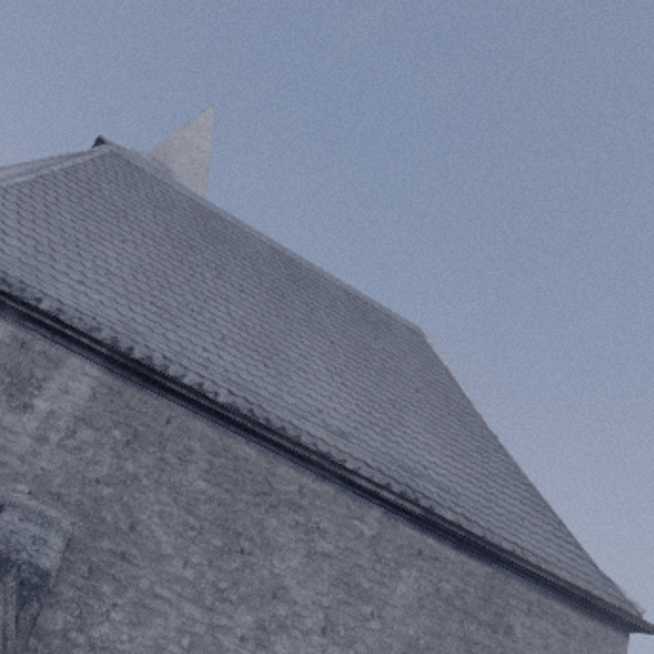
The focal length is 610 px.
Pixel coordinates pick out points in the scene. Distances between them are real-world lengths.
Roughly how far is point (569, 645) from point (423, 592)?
214cm

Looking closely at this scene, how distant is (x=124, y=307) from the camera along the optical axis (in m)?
7.00

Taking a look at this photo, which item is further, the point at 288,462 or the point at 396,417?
the point at 396,417

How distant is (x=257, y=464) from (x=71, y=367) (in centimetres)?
218

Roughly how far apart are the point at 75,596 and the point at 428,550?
389cm

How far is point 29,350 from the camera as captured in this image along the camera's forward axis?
588cm

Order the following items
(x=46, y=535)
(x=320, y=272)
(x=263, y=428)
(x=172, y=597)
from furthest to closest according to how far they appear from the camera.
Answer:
(x=320, y=272) → (x=263, y=428) → (x=172, y=597) → (x=46, y=535)

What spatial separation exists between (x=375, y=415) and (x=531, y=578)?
9.14 ft

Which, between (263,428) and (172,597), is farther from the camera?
(263,428)

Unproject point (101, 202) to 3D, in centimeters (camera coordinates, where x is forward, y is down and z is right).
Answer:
(891, -180, -332)

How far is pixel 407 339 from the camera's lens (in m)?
11.4

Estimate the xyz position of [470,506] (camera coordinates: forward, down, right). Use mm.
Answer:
(7682, 2300, 1804)

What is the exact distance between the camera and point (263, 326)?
8.68 metres

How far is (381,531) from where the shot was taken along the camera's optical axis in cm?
680

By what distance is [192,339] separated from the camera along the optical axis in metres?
7.28

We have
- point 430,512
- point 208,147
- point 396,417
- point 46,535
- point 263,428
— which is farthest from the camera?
point 208,147

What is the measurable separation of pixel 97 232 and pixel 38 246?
1185 millimetres

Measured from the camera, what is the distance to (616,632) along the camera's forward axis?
25.2 ft

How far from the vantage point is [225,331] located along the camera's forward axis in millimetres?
7906

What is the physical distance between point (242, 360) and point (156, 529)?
96.3 inches

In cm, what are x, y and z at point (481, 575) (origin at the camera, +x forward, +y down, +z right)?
(716, 297, 183)

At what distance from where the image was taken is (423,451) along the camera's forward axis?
8277 mm
